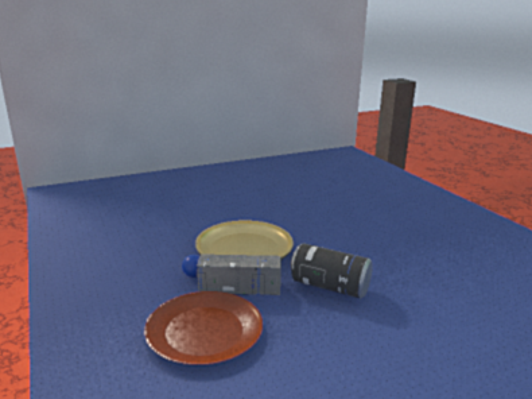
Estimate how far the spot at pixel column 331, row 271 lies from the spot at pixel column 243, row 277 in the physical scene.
14 centimeters
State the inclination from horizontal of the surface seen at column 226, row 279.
90°
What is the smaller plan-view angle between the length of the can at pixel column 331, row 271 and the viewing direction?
64°
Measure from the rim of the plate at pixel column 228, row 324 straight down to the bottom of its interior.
1 centimeter
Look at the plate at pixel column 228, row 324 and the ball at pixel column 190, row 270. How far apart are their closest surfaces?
5 centimeters
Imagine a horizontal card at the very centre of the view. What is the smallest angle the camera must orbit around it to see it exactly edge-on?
23°
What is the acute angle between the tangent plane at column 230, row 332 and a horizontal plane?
0°
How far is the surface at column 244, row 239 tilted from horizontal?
1°
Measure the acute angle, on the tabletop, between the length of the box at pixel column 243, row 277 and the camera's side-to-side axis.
1°
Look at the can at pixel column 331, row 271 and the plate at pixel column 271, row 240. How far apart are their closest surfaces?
4 centimeters
